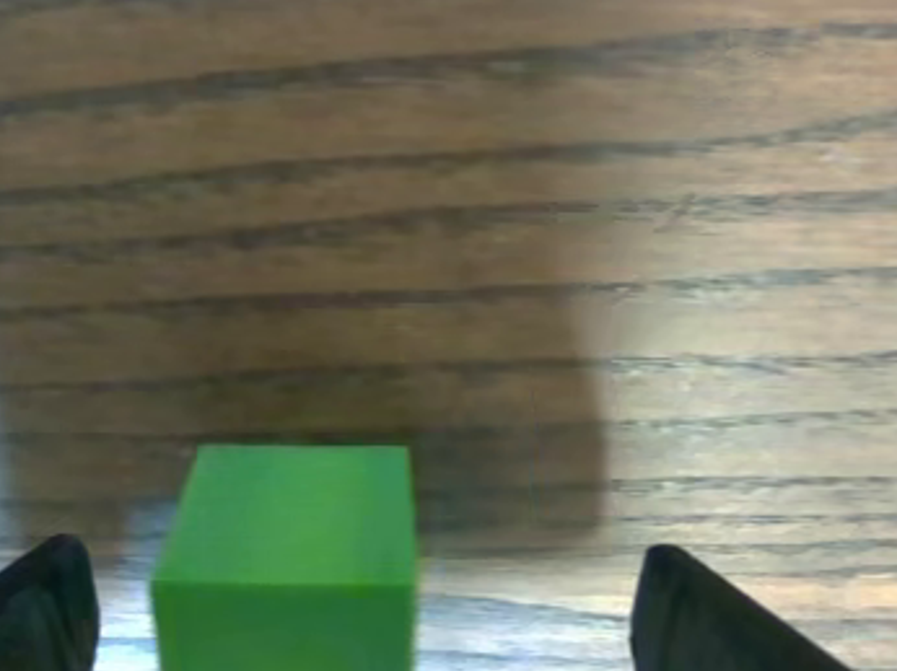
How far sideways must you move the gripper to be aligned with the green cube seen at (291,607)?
0.7 cm left
